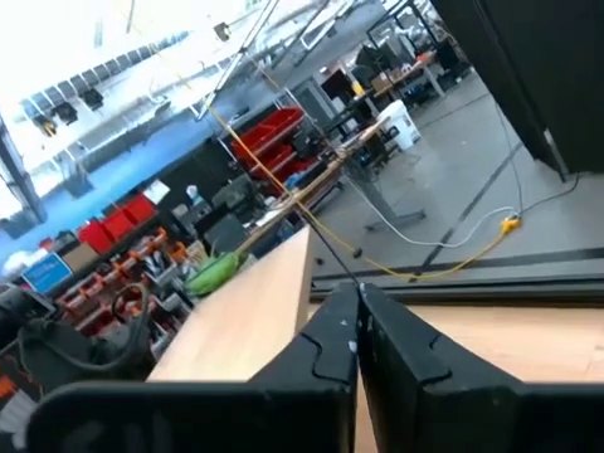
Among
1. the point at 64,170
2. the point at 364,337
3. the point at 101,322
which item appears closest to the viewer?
the point at 364,337

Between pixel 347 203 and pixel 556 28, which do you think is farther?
pixel 347 203

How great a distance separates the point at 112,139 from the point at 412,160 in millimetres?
3420

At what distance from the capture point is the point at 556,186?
7.358 ft

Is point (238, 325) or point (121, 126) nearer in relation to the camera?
point (238, 325)

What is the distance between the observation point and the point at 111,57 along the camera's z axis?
4270 millimetres

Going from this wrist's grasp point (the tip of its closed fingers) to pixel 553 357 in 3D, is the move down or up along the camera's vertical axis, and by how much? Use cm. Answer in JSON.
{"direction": "down", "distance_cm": 7.9}

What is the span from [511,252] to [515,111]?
2.921ft

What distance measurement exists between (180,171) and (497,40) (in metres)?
3.710

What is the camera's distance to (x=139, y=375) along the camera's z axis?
55.9 centimetres

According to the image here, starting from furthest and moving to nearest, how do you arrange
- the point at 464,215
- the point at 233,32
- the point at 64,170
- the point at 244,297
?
the point at 233,32
the point at 64,170
the point at 464,215
the point at 244,297

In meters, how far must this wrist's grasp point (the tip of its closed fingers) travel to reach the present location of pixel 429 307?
0.380

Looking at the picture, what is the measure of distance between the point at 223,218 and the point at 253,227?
234 mm

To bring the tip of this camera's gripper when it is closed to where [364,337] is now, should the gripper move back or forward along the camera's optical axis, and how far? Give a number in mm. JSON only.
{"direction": "back", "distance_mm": 23}

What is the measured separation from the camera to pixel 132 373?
1.797ft

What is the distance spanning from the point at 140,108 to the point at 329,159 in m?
2.784

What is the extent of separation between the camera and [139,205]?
2.424 meters

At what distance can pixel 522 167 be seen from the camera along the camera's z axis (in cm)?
272.5

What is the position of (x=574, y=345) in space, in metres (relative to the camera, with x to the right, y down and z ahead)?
(0.203, 0.088, 0.292)

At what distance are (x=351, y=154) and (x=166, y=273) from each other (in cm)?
154.1

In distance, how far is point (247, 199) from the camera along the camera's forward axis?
3194 mm

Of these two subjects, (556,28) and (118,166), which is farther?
(118,166)

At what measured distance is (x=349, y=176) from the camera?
3232mm

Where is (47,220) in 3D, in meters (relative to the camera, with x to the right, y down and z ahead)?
(-2.701, -0.060, 4.354)

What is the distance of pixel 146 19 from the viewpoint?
4292 mm

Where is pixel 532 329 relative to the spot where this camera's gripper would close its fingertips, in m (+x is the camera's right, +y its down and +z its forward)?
(0.180, 0.067, 0.223)

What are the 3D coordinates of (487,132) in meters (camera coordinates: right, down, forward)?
(1.766, -0.891, 3.792)
